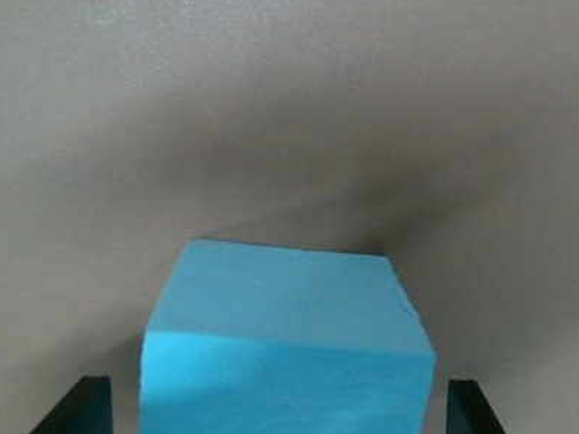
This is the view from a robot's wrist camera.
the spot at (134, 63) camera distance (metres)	0.163
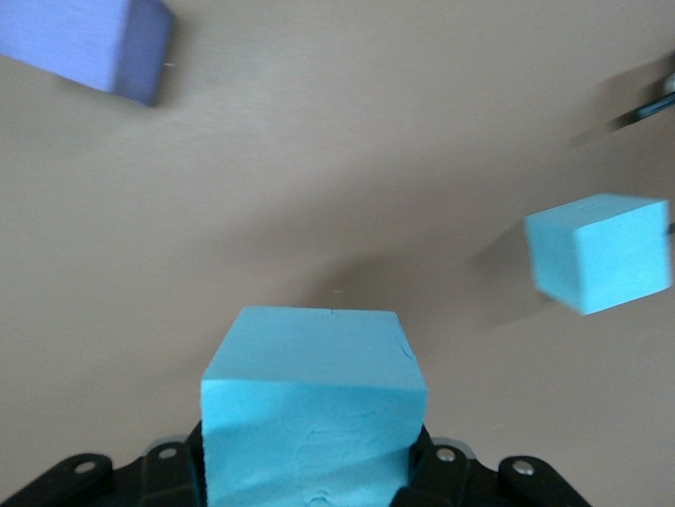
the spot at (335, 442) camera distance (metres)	0.113
